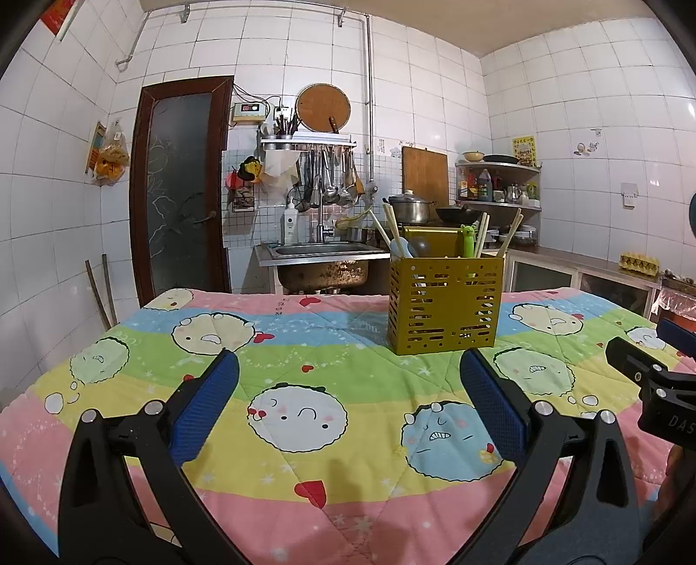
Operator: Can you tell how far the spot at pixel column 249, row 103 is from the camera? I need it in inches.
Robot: 51.3
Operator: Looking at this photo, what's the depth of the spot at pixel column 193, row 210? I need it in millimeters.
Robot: 1388
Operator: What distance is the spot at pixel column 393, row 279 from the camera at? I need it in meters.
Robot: 0.366
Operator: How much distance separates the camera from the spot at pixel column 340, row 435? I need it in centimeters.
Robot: 20.2
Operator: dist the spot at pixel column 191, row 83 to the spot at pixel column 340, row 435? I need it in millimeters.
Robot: 1941
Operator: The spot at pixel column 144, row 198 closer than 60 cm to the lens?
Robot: no
